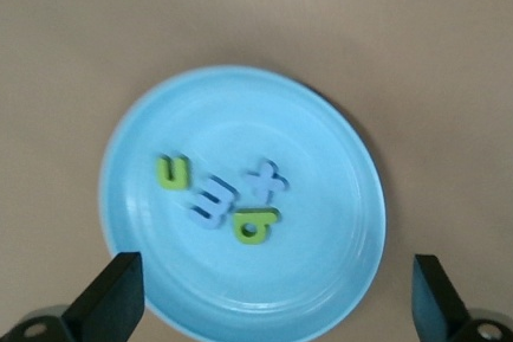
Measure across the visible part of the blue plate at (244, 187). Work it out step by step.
Actual span ~ 19.8 cm
Edge pixels: (160, 85), (327, 329)
Span in pixels = sqrt((327 - 160)**2 + (329 - 85)**2) = 296 px
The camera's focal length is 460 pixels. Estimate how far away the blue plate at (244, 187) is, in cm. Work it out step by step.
Depth = focal length * actual span / span in pixels = 460 * 19.8 / 296 = 30.8 cm
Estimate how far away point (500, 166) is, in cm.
29.9
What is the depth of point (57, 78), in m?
0.34
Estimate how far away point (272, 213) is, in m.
0.32
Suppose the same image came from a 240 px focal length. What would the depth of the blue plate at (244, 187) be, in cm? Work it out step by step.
Depth = focal length * actual span / span in pixels = 240 * 19.8 / 296 = 16.1 cm
